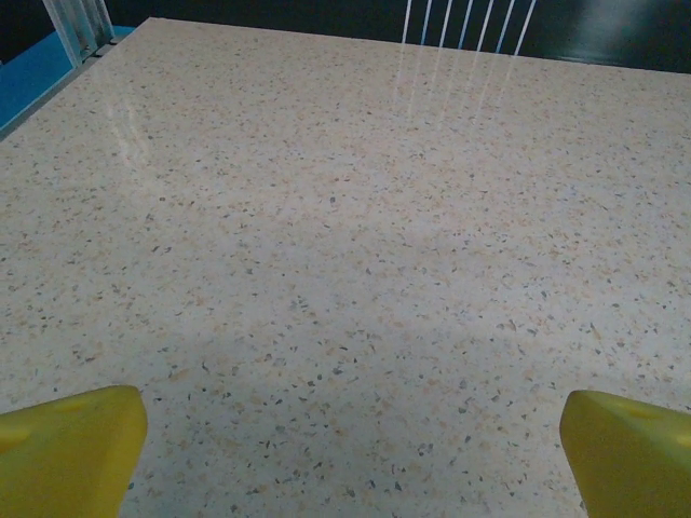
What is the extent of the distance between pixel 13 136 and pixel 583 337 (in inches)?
14.25

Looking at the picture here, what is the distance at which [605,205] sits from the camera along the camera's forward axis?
262 mm

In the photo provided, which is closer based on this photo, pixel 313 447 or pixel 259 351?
pixel 313 447

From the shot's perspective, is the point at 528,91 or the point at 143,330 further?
the point at 528,91

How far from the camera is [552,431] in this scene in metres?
0.167

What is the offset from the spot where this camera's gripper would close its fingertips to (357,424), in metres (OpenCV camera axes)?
(0.004, 0.031, 0.071)

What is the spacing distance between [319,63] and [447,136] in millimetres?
145

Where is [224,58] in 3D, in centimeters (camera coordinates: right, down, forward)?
(-10.7, -17.5, 36.7)

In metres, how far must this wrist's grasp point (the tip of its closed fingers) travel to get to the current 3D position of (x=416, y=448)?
0.081

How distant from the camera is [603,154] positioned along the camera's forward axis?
0.300 m

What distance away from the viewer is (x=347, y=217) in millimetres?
241

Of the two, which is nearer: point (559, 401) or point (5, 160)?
point (559, 401)

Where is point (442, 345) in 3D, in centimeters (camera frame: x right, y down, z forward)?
(4.4, 3.9, 18.9)

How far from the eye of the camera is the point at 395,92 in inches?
13.50

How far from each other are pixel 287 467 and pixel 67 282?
13.9 cm

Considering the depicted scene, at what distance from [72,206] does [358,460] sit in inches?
8.14

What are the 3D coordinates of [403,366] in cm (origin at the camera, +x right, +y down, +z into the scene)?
(2.5, 4.7, 18.2)

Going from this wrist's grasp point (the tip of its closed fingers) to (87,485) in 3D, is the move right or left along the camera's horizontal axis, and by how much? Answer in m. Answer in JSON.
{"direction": "left", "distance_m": 0.048}

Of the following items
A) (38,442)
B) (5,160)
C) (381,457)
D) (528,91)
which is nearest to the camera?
(38,442)

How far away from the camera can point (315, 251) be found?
0.223 metres

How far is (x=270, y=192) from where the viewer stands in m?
0.252

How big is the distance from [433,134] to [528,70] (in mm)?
157

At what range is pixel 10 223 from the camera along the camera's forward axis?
224 mm

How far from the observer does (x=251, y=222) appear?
235mm

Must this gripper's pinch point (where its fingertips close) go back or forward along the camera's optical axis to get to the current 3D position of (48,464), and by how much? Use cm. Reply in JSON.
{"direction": "back", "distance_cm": 2.7}

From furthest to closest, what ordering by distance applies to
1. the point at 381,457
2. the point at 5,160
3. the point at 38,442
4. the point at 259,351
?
1. the point at 5,160
2. the point at 259,351
3. the point at 381,457
4. the point at 38,442

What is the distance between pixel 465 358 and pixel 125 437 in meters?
0.140
